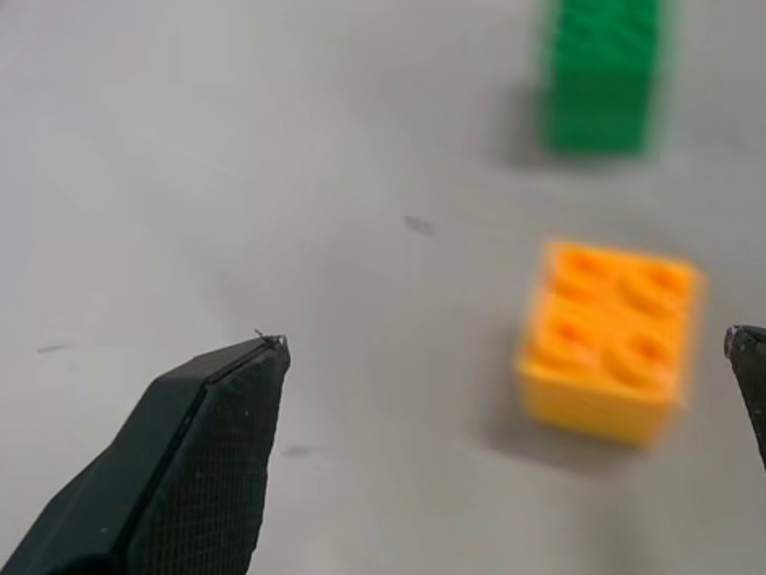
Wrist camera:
Which side of the orange-yellow cube at (606,348) do I nudge, right or left, so it ends up farther from the middle of the image?
Left
Which has less clearance from the photo's bottom edge, the green cube at (606,52) or the orange-yellow cube at (606,348)?
The orange-yellow cube
